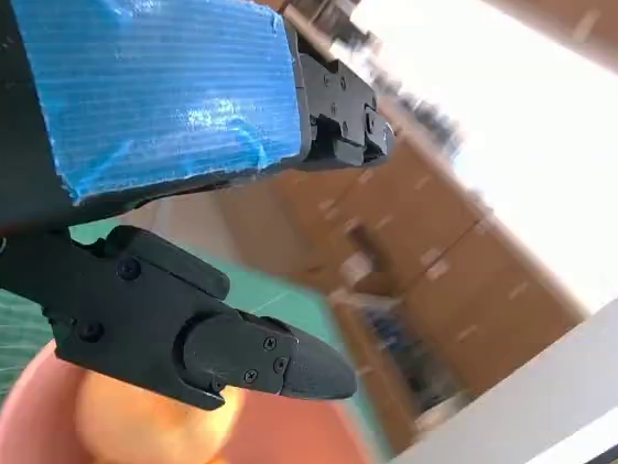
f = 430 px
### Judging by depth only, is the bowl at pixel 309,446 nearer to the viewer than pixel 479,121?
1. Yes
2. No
1

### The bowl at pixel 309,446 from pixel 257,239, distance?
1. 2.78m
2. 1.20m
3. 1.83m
3

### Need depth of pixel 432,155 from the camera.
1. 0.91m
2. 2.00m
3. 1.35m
2

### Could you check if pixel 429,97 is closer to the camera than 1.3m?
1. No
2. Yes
1

